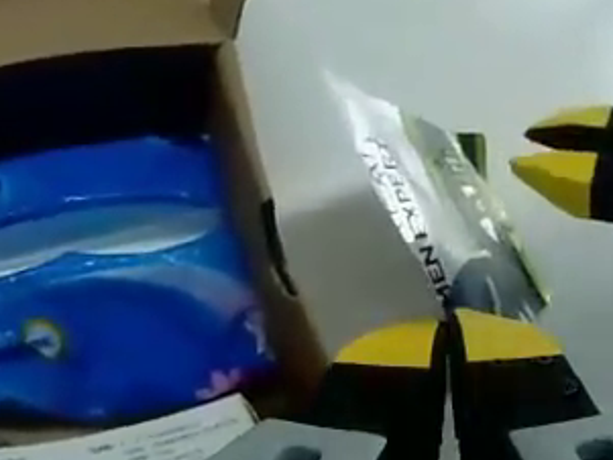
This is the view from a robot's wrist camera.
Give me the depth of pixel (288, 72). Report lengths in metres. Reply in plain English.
Pixel (288, 72) lies at roughly 0.254 metres from the camera.
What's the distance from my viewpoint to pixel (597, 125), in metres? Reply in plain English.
Looking through the camera, pixel (597, 125) is about 0.174 metres away.
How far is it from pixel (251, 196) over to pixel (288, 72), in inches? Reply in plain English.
A straight line from pixel (251, 196) to pixel (288, 72) would be 5.9 inches long.
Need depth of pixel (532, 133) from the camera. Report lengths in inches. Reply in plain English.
Seen from the camera, pixel (532, 133) lies at a depth of 8.0 inches.
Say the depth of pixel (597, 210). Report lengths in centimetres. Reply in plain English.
Pixel (597, 210) has a depth from the camera of 16.2 centimetres.
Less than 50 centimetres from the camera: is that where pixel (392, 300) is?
Yes.
